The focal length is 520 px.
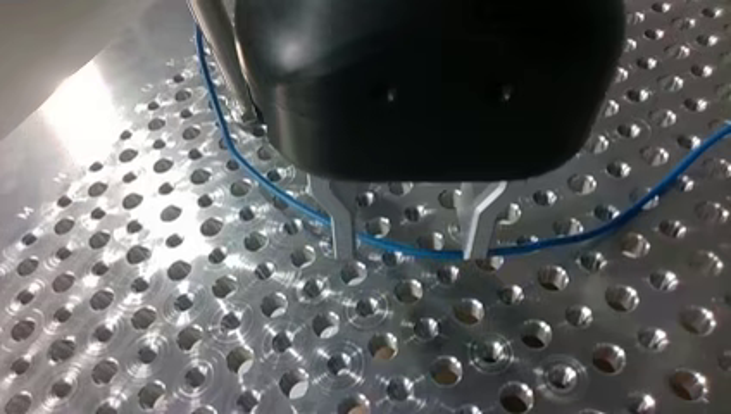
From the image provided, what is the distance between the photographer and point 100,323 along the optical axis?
18.0cm

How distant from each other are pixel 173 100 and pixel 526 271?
0.179 meters

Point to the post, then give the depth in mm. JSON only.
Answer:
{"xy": [216, 52], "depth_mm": 203}

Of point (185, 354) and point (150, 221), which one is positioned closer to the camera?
point (185, 354)

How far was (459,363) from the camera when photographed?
153 millimetres

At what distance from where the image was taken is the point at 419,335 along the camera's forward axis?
16.0 centimetres

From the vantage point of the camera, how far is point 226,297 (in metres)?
0.179

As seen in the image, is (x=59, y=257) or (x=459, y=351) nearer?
(x=459, y=351)

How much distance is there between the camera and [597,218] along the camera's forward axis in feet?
0.569

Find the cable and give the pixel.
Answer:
(259, 173)

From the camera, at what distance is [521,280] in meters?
0.165

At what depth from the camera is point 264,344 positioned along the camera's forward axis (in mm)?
166

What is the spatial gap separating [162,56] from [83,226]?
0.108 meters

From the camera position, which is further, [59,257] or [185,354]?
[59,257]

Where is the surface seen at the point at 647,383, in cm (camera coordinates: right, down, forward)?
(7.4, 4.3, 14.1)

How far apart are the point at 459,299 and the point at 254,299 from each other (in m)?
0.068

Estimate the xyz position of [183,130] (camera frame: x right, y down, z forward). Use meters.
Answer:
(-0.084, -0.041, 0.234)

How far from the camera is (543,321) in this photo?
156 mm

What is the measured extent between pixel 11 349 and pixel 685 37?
0.930 feet
